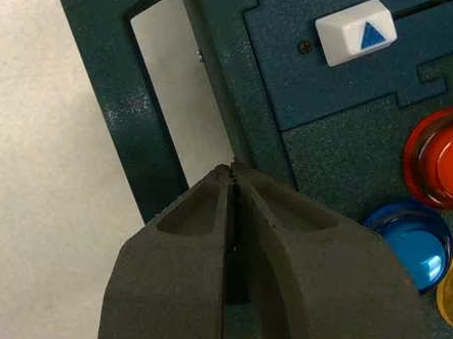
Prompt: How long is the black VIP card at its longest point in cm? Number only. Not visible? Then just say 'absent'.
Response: absent

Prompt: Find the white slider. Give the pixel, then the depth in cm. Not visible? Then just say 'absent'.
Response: (356, 32), 12 cm

